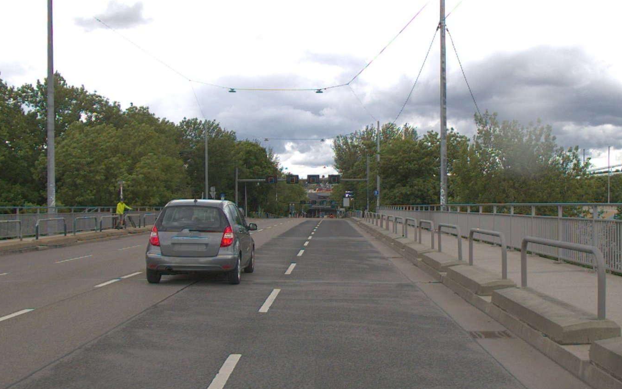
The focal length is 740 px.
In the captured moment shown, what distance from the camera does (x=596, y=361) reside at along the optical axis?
636 cm

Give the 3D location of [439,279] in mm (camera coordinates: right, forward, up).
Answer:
(2654, 15255, -1687)

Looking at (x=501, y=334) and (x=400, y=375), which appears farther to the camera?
(x=501, y=334)

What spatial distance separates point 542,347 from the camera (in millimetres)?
7889

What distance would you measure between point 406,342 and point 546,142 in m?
31.8

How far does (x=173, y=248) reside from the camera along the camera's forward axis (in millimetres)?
13267

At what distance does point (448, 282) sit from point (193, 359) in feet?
26.3

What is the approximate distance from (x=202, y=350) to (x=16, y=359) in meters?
1.76

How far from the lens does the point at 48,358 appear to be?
7267mm

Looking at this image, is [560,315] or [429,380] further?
[560,315]

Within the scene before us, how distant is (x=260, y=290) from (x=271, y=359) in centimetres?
602

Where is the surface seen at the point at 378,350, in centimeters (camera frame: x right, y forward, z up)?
(70, 771, -155)

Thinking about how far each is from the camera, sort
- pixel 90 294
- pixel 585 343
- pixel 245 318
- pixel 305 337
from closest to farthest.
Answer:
pixel 585 343, pixel 305 337, pixel 245 318, pixel 90 294

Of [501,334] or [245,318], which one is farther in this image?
[245,318]

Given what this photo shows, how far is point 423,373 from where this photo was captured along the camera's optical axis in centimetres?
676

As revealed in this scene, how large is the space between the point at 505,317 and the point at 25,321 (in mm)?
6104

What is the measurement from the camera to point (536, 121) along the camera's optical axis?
38.3 metres

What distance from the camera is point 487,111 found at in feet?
114

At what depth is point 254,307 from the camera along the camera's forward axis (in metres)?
11.0

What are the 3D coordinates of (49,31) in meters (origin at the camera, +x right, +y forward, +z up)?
(-13.01, 38.02, 7.77)

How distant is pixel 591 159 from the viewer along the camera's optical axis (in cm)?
3784

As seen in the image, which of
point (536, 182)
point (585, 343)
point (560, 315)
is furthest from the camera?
point (536, 182)

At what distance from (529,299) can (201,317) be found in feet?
13.9
